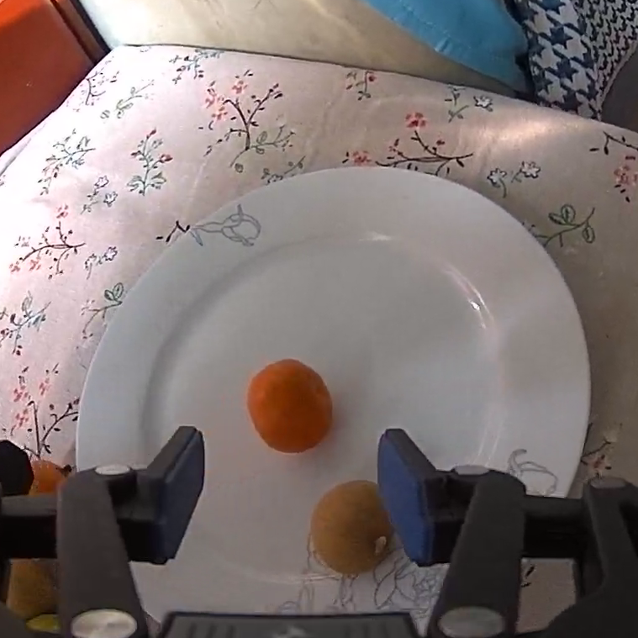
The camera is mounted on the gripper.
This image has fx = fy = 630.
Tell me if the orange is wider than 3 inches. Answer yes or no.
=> No.
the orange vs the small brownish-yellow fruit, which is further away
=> The orange.
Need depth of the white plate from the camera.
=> About 9.2 inches.
